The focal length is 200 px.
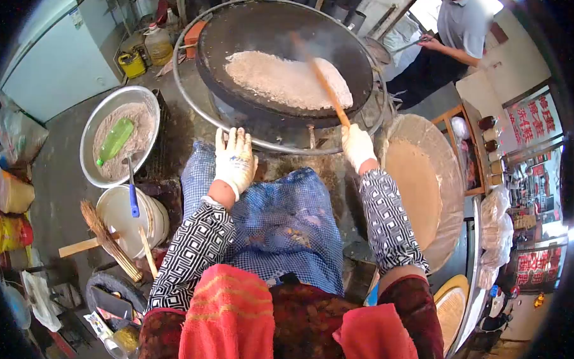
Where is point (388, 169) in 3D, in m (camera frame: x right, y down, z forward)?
(0.512, -0.052, 0.885)

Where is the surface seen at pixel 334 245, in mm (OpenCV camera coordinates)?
(134, 183, 508)

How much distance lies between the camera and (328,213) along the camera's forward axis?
22.81 inches

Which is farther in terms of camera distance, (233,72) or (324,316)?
(233,72)

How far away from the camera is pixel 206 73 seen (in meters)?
0.46

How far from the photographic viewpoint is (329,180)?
107.9 cm

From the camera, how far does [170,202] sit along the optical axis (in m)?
0.72

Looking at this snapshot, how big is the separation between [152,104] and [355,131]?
2.323 feet

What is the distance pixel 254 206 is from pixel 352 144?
1.073ft

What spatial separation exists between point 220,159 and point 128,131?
1.733 feet

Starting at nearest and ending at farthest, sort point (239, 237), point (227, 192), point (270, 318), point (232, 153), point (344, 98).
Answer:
point (270, 318)
point (227, 192)
point (232, 153)
point (239, 237)
point (344, 98)

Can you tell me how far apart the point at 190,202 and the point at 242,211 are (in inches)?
6.35

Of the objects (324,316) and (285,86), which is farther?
(285,86)

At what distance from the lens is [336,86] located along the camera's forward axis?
0.52 m

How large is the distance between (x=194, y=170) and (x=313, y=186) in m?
0.37

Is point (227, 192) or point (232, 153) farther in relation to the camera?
point (232, 153)

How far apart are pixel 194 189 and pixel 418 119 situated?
3.415 ft

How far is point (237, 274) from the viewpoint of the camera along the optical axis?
26.2 centimetres

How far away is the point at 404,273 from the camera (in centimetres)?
25.7

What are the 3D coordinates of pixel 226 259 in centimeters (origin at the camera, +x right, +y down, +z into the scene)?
(-12.8, 17.2, 38.0)

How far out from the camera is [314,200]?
23.33 inches

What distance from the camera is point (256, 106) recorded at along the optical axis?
18.73 inches

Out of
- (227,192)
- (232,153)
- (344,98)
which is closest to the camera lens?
(227,192)
